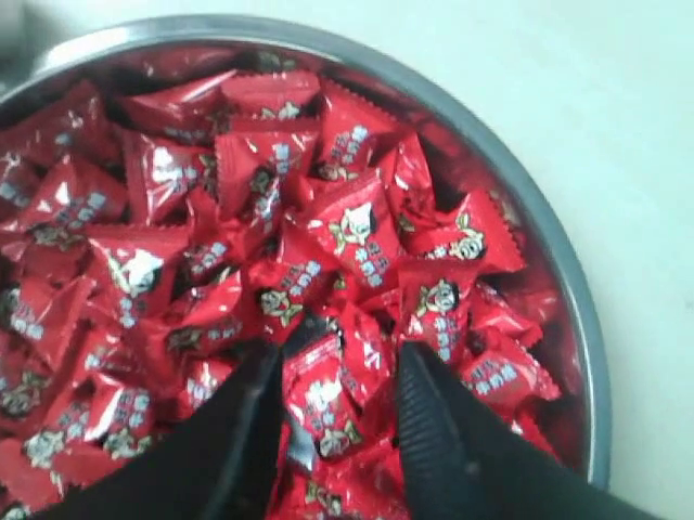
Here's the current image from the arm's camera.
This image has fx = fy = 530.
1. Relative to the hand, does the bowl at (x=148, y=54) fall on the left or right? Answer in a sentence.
Relative to the gripper, the bowl is on the left.
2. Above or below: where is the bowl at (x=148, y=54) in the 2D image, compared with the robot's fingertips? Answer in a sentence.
In the 2D image, the bowl at (x=148, y=54) is above the robot's fingertips.
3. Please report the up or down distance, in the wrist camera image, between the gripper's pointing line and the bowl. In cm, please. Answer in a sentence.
According to the wrist camera, the bowl sits relative to the claw's center line at 6.7 cm up.
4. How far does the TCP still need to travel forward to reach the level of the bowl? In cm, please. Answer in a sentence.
The along-axis distance from the fingertips to the bowl works out to 7.4 cm.
